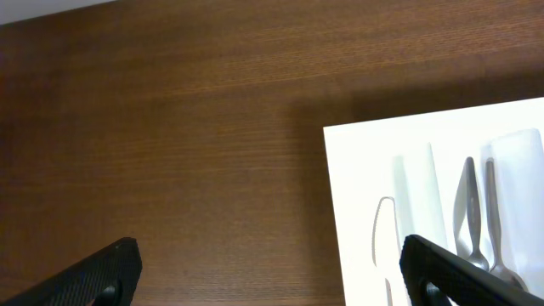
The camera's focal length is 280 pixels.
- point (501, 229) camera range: 27 cm.
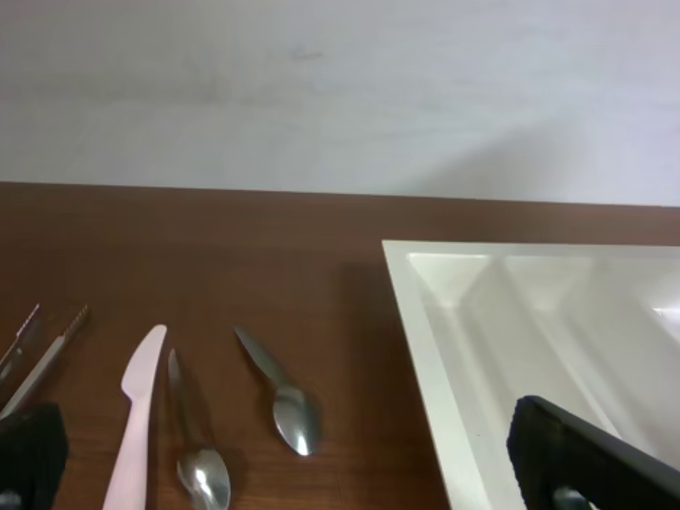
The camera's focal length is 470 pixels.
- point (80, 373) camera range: 32 cm.
